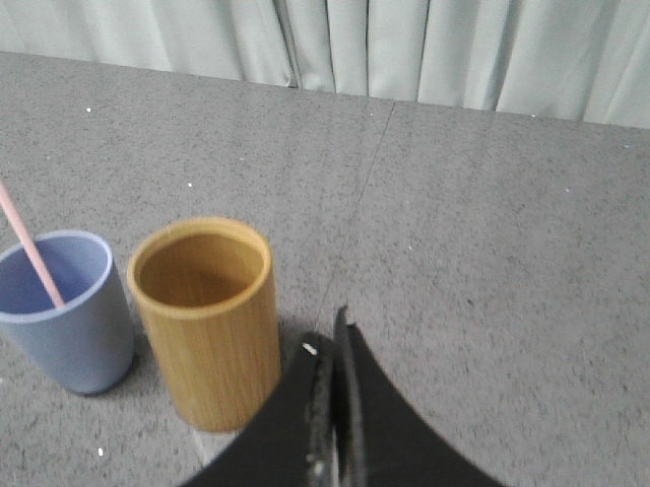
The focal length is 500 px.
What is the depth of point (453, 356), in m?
0.40
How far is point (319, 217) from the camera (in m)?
0.52
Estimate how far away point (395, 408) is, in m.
0.08
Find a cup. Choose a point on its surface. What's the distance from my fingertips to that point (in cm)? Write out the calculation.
Where the fingertips would meet: pixel (334, 368), depth ≈ 11.7 cm
Cup: pixel (79, 342), depth ≈ 31.8 cm
Ahead = object depth - fingertip depth = 31.8 - 11.7 = 20.1 cm
Right of the fingertips ≈ -15.6 cm
Down from the fingertips ≈ 3.8 cm
Distance = sqrt(ahead^2 + right^2 + down^2) = sqrt(20.1^2 + (-15.6)^2 + 3.8^2) = 25.7 cm
